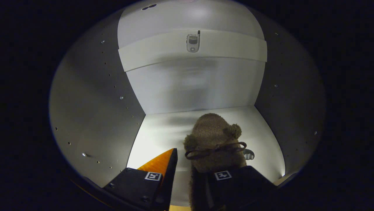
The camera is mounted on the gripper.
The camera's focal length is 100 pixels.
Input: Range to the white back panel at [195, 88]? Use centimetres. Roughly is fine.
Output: 22 cm
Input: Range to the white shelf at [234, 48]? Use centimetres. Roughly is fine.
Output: 14 cm
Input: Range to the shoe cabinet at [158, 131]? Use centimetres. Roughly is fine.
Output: 23 cm
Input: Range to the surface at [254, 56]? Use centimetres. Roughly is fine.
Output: 15 cm
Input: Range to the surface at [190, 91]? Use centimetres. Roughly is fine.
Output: 22 cm
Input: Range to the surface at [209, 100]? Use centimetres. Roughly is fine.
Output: 24 cm
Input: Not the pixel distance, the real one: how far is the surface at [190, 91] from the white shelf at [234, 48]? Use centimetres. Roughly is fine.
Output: 15 cm
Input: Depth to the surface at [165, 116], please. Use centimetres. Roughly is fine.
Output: 27 cm
